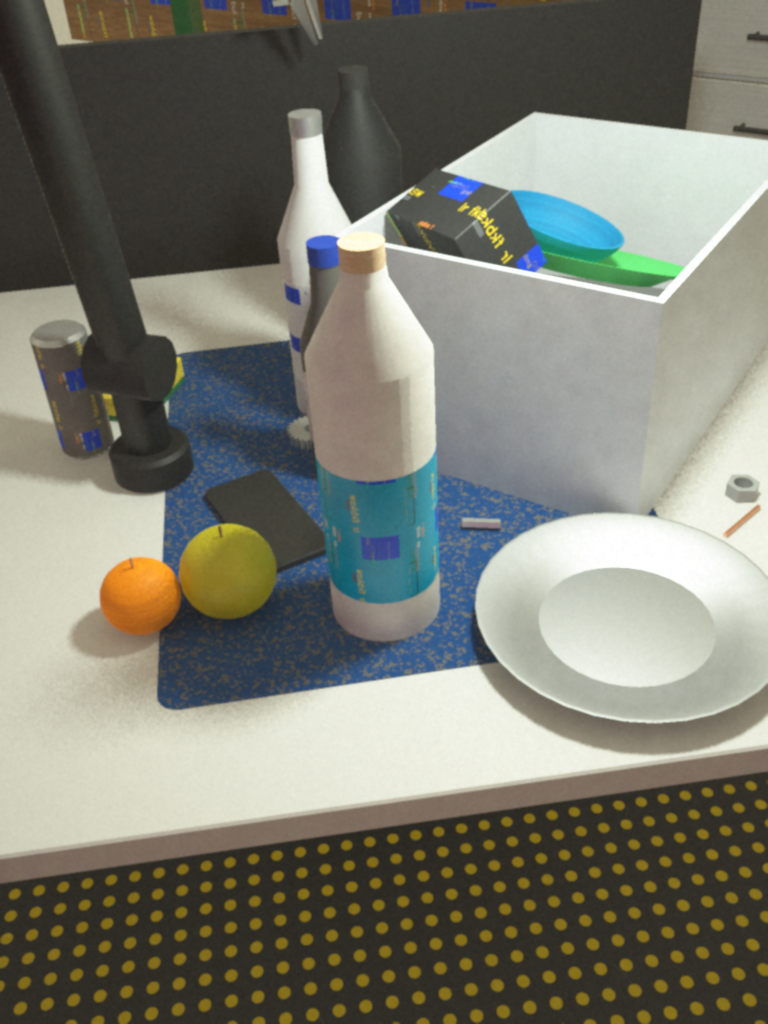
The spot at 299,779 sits 0.688 meters from the camera.
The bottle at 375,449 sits 0.680 meters from the camera.
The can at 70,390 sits 0.969 meters from the camera.
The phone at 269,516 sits 0.914 meters from the camera.
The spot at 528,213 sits 1.017 meters from the camera.
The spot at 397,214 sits 0.910 meters from the camera.
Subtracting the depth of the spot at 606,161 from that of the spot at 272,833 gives -0.448 meters.
